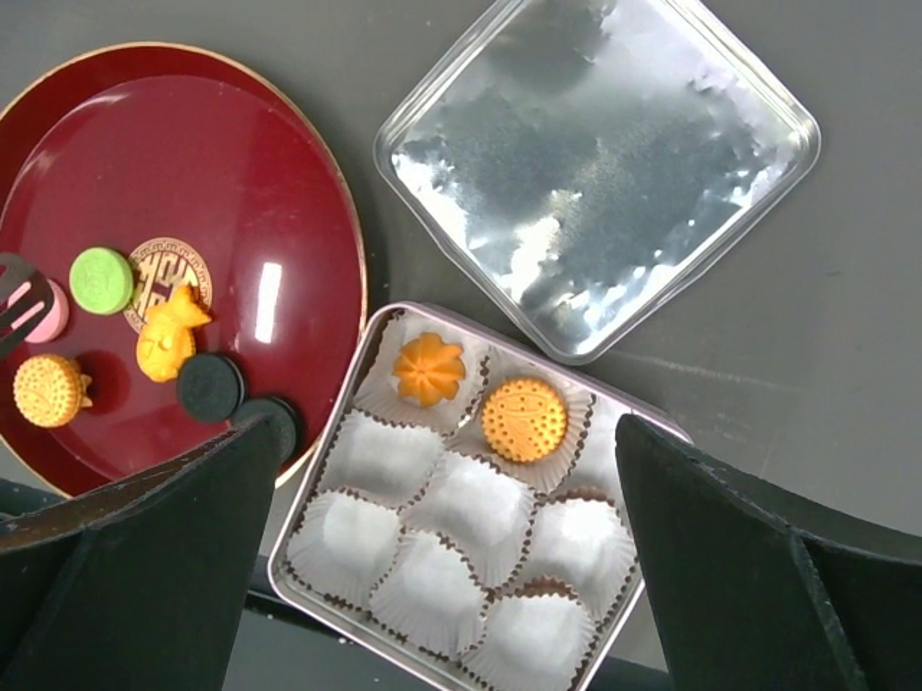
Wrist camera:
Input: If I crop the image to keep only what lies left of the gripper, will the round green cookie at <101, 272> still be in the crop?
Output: Yes
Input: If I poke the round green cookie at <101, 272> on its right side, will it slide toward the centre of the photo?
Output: No
